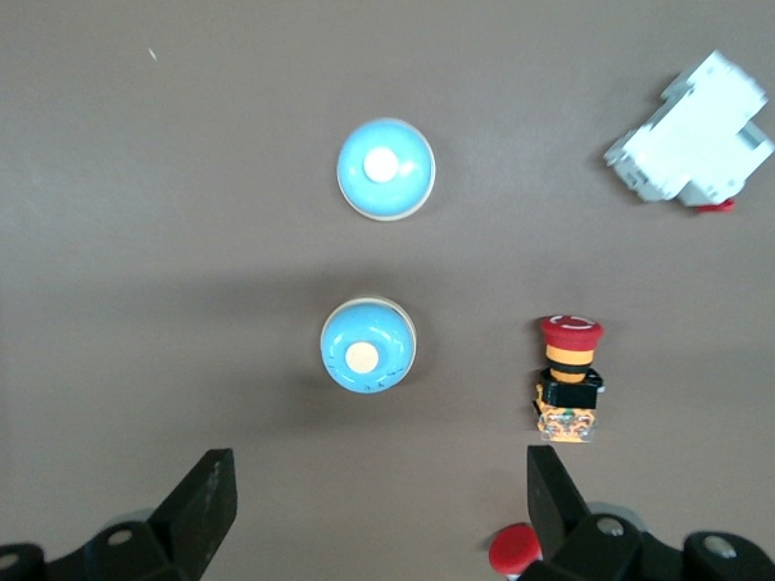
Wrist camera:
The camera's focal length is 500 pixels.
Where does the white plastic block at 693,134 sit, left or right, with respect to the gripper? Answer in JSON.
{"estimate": "right"}
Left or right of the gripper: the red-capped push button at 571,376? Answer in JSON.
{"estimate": "right"}
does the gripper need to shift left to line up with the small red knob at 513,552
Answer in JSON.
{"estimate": false}
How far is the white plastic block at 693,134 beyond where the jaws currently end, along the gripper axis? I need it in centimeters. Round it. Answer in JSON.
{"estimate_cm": 14}
